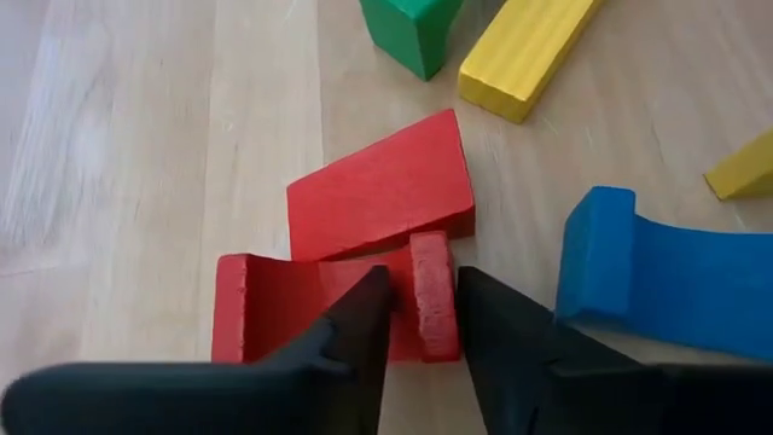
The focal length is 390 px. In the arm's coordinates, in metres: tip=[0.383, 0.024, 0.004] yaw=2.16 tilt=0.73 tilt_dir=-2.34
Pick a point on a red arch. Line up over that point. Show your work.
Red arch: pixel (431, 296)
Going straight down, the gripper lands at: (425, 289)
Offset right in the picture ≈ 0.003 m
Offset up in the picture ≈ -0.006 m
Picture right, in the arm's axes = (cos(yaw), sin(yaw)) = (cos(2.16), sin(2.16)) = (-0.556, 0.831)
Picture up, in the arm's axes = (-sin(yaw), cos(yaw)) = (-0.831, -0.556)
Move = offset right * picture right + offset up * picture up = 0.003 * (-0.556, 0.831) + (-0.006) * (-0.831, -0.556) = (0.003, 0.006) m
Target = tip + move = (0.383, 0.024) + (0.003, 0.006) = (0.386, 0.030) m
Length of the move = sqrt(0.003^2 + 0.006^2) = 0.007 m
Lined up already (within 0.02 m)? 0.007 < 0.02, so yes
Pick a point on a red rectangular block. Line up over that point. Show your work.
Red rectangular block: pixel (381, 187)
Going straight down, the gripper lands at: (425, 289)
Offset right in the picture ≈ -0.011 m
Offset up in the picture ≈ 0.027 m
Picture right, in the arm's axes = (cos(yaw), sin(yaw)) = (cos(2.16), sin(2.16)) = (-0.556, 0.831)
Picture up, in the arm's axes = (-sin(yaw), cos(yaw)) = (-0.831, -0.556)
Move = offset right * picture right + offset up * picture up = -0.011 * (-0.556, 0.831) + 0.027 * (-0.831, -0.556) = (-0.016, -0.024) m
Target = tip + move = (0.383, 0.024) + (-0.016, -0.024) = (0.367, 0.000) m
Length of the move = sqrt((-0.016)^2 + (-0.024)^2) = 0.029 m
Lined up already (within 0.02 m)? 0.029 >= 0.02, so no
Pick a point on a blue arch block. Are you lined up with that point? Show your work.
Blue arch block: pixel (654, 272)
Going straight down, the gripper lands at: (425, 289)
Offset right in the picture ≈ 0.057 m
Offset up in the picture ≈ 0.000 m
Picture right, in the arm's axes = (cos(yaw), sin(yaw)) = (cos(2.16), sin(2.16)) = (-0.556, 0.831)
Picture up, in the arm's axes = (-sin(yaw), cos(yaw)) = (-0.831, -0.556)
Move = offset right * picture right + offset up * picture up = 0.057 * (-0.556, 0.831) + 0.000 * (-0.831, -0.556) = (-0.032, 0.047) m
Target = tip + move = (0.383, 0.024) + (-0.032, 0.047) = (0.351, 0.071) m
Length of the move = sqrt((-0.032)^2 + 0.047^2) = 0.057 m
Lined up (within 0.02 m)? 0.057 >= 0.02, so no
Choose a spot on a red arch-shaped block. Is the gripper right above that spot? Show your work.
Red arch-shaped block: pixel (272, 307)
Going straight down, the gripper lands at: (425, 289)
Offset right in the picture ≈ -0.039 m
Offset up in the picture ≈ -0.005 m
Picture right, in the arm's axes = (cos(yaw), sin(yaw)) = (cos(2.16), sin(2.16)) = (-0.556, 0.831)
Picture up, in the arm's axes = (-sin(yaw), cos(yaw)) = (-0.831, -0.556)
Move = offset right * picture right + offset up * picture up = -0.039 * (-0.556, 0.831) + (-0.005) * (-0.831, -0.556) = (0.026, -0.030) m
Target = tip + move = (0.383, 0.024) + (0.026, -0.030) = (0.409, -0.006) m
Length of the move = sqrt(0.026^2 + (-0.030)^2) = 0.040 m
Lined up (within 0.02 m)? 0.040 >= 0.02, so no
